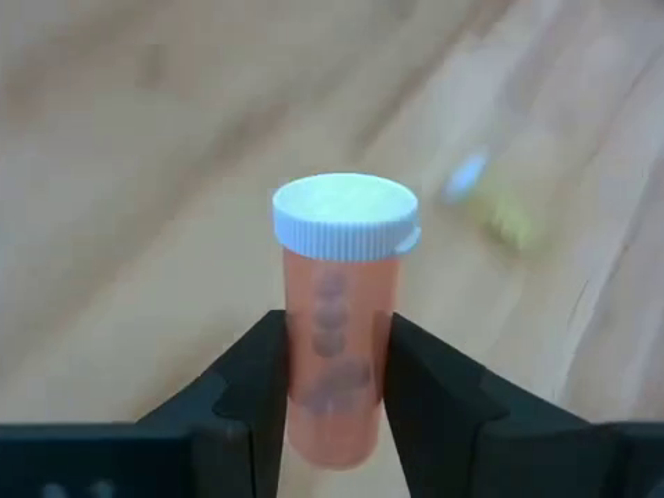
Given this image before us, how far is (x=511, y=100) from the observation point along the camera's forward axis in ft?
1.086

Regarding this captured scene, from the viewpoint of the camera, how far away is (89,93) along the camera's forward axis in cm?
22.2

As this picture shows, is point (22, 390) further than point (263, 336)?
Yes

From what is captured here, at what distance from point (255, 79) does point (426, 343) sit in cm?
22.0

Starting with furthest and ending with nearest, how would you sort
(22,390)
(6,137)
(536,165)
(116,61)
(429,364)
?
(536,165), (116,61), (6,137), (22,390), (429,364)

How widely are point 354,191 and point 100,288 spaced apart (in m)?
0.160

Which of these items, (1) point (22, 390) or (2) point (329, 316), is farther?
(1) point (22, 390)

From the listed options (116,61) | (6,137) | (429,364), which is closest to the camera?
(429,364)

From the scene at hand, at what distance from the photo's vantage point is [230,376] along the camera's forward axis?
0.071 m

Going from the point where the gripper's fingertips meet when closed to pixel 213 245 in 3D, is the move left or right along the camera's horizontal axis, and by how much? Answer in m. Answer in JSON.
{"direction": "left", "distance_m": 0.059}

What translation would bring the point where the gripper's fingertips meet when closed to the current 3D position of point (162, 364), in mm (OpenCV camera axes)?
(-76, 31, 83)

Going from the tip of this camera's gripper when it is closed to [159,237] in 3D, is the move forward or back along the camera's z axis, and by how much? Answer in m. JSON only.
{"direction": "forward", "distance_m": 0.101}

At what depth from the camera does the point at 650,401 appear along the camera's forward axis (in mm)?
282

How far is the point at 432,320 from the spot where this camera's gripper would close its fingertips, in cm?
14.9

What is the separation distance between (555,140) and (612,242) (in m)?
0.080

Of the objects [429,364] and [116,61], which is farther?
[116,61]

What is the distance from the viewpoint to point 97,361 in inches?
7.23

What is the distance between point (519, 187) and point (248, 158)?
17.9cm

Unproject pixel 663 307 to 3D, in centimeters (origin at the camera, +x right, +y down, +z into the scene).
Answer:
(21.7, 3.9, 31.3)

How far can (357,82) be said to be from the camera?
288 millimetres

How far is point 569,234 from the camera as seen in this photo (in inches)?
12.04

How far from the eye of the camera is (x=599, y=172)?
33.7 centimetres

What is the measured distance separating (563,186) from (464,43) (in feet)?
0.407

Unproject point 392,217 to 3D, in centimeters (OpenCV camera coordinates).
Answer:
(0.9, -0.5, 7.2)

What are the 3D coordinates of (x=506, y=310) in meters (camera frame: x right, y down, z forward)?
(0.100, 0.036, 0.268)

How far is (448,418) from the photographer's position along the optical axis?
0.221 feet

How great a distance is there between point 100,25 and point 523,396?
273mm
